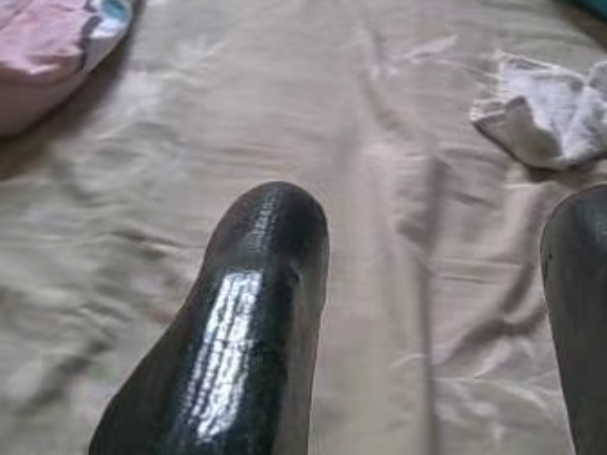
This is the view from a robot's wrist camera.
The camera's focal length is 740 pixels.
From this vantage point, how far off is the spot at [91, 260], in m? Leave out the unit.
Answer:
0.530
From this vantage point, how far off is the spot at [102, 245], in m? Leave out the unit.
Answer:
0.540
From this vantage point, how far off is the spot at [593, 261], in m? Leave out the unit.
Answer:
0.083
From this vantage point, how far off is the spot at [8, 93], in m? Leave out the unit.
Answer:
0.586
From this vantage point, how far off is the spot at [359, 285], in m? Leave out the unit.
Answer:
0.527
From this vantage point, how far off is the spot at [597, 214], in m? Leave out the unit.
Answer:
0.088
